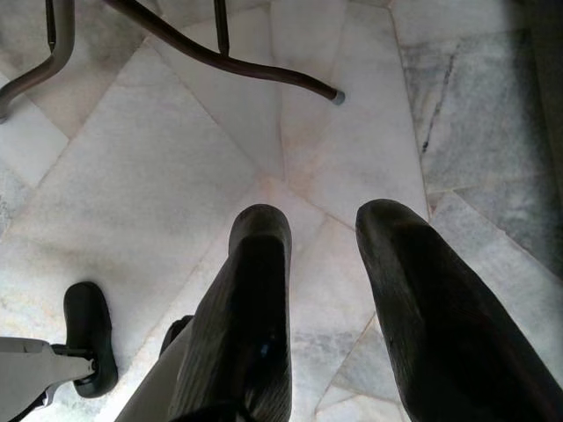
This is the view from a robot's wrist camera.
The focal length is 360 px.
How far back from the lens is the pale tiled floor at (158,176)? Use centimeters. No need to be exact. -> 63 cm.
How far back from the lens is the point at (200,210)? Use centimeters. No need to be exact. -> 63 cm.
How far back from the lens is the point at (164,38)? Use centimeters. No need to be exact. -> 44 cm.
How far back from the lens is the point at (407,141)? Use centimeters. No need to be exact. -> 65 cm.
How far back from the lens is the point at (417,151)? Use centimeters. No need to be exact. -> 65 cm.
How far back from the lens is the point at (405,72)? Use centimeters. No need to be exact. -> 66 cm.
